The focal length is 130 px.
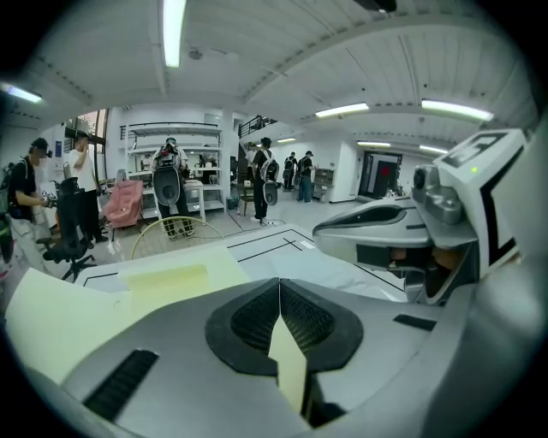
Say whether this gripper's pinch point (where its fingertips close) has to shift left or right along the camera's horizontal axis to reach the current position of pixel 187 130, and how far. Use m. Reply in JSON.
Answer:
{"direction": "left", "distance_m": 1.826}

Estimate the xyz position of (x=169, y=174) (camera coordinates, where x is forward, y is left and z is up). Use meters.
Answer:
(1.176, 1.280, 0.528)

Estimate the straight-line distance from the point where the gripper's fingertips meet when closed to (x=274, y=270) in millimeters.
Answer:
162

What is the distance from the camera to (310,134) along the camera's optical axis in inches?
176.49

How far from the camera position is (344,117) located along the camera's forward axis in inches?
110.96

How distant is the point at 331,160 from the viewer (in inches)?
166.19

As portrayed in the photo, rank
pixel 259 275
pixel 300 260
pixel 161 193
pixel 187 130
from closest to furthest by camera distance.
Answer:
pixel 259 275
pixel 300 260
pixel 161 193
pixel 187 130

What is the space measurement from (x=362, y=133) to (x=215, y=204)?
527.4cm

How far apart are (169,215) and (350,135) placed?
5775 millimetres

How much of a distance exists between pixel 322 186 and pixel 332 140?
1.709 meters

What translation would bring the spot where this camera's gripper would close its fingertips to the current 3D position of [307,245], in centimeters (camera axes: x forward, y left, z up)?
(24.5, -6.8, -2.1)

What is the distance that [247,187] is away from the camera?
2.654m

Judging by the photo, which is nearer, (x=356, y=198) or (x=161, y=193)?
(x=161, y=193)

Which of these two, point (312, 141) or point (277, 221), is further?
point (312, 141)

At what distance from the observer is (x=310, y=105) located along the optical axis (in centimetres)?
252.5

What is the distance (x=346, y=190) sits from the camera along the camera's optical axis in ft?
16.086

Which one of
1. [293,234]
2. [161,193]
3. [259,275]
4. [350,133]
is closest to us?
[259,275]

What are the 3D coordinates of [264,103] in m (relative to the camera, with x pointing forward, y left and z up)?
(2.563, 0.415, 2.925)

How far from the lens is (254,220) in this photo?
2.596 metres

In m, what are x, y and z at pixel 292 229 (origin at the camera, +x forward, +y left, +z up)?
(0.440, -0.040, -0.035)

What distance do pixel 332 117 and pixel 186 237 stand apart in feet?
14.648

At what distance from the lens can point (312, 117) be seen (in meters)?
3.209

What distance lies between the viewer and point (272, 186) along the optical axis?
7.684 ft

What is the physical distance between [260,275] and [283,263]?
6.1cm

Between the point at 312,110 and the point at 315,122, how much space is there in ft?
2.012

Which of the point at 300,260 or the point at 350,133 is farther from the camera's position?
the point at 350,133

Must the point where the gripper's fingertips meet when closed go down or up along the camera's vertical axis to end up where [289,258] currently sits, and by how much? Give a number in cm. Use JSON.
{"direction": "down", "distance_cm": 4.1}
